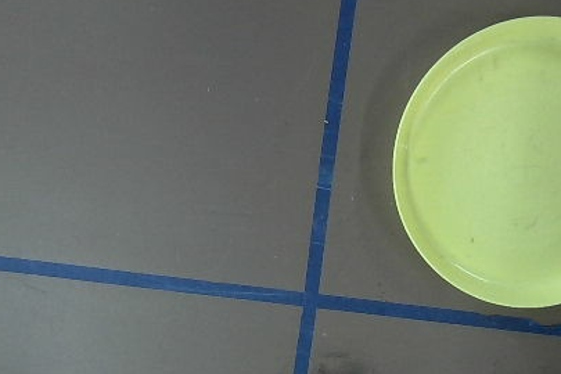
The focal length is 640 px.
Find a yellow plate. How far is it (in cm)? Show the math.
Location: (535, 165)
Edge pixels: (535, 17), (535, 306)
Size in the image = 306 − 17 = 289 px
Actual size ≈ 18.9 cm
Distance = focal length × actual size ÷ size in the image = 640 × 18.9 ÷ 289 = 41.9 cm
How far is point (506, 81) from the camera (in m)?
0.421
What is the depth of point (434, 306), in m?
0.449
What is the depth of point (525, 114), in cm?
42.5
